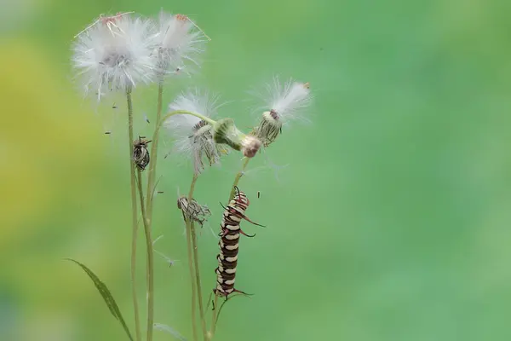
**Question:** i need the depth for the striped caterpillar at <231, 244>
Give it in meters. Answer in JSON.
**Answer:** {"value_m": 0.331}

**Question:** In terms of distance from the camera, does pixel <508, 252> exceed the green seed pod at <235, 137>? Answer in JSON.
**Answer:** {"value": true}

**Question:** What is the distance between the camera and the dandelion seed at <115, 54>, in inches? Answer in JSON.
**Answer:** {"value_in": 12.6}

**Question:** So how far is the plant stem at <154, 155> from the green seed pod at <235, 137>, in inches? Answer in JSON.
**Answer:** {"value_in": 1.5}

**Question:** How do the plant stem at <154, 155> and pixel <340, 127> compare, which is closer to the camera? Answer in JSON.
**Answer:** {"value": "plant stem at <154, 155>"}

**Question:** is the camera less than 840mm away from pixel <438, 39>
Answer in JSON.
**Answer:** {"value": true}

